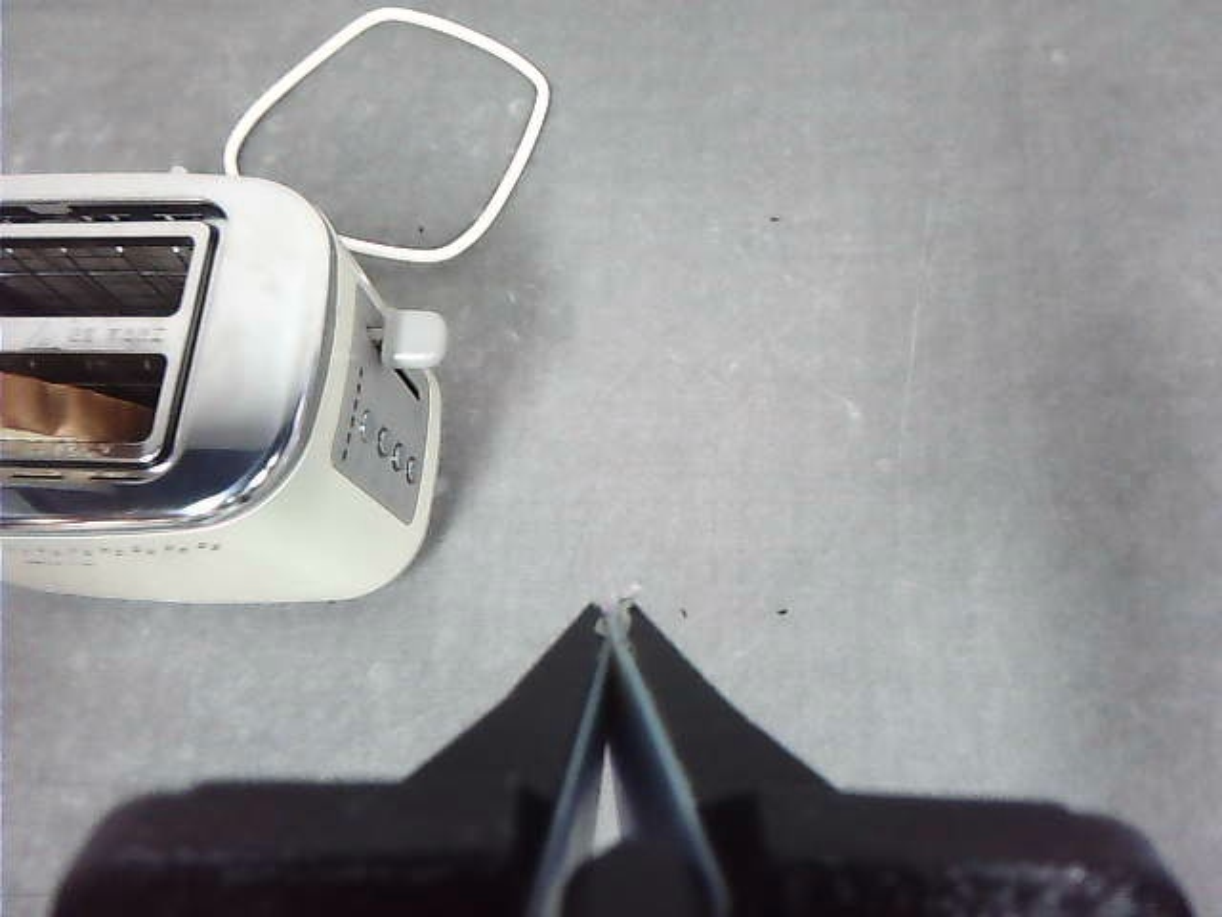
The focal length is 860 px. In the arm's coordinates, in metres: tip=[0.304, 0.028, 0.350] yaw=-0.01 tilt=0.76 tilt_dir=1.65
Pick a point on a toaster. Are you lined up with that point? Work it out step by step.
Toaster: pixel (222, 405)
Going straight down, the gripper lands at: (674, 751)
Error right in the picture ≈ -0.161 m
Error up in the picture ≈ 0.109 m
Picture right, in the arm's axes = (cos(yaw), sin(yaw)) = (cos(-0.01), sin(-0.01)) = (1.000, -0.010)
Picture up, in the arm's axes = (-sin(yaw), cos(yaw)) = (0.010, 1.000)
Move = error right × picture right + error up × picture up = -0.161 × (1.000, -0.010) + 0.109 × (0.010, 1.000) = (-0.160, 0.111) m
Goal = tip + move = (0.304, 0.028) + (-0.160, 0.111) = (0.144, 0.139) m
Length of the move = √((-0.160)² + 0.111²) = 0.195 m
Lined up (within 0.02 m)? 0.195 ≥ 0.02, so no
